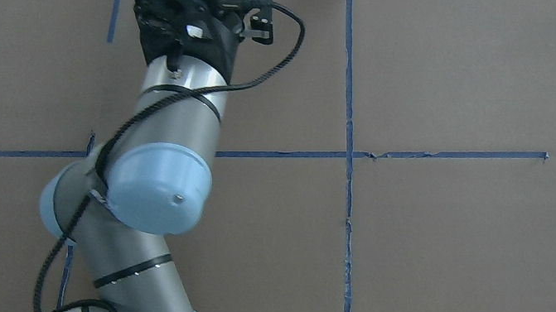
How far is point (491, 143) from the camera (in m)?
0.904
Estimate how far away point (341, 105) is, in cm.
93.0
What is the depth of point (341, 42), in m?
0.973
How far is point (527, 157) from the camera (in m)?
0.898
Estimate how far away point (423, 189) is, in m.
0.878
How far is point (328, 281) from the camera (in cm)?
82.6
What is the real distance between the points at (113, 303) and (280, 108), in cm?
48.4
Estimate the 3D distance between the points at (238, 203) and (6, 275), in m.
0.340
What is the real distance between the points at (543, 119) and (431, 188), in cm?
22.2
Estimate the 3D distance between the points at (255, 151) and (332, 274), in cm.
23.3
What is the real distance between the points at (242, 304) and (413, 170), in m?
0.323
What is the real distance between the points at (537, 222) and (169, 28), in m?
0.581
